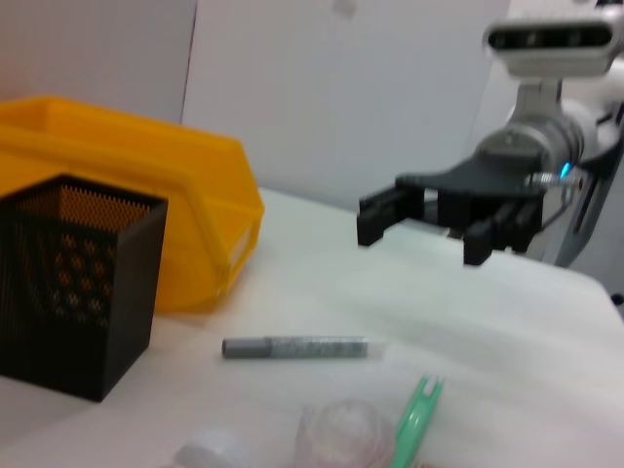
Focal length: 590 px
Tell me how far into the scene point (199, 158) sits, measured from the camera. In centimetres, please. approx. 54.2 centimetres
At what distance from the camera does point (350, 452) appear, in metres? approx. 0.356 metres
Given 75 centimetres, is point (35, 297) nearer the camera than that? yes
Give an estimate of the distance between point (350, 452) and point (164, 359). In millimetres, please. approx. 142 millimetres
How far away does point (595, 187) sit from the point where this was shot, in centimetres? approx. 191.5 centimetres
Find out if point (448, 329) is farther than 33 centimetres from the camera yes
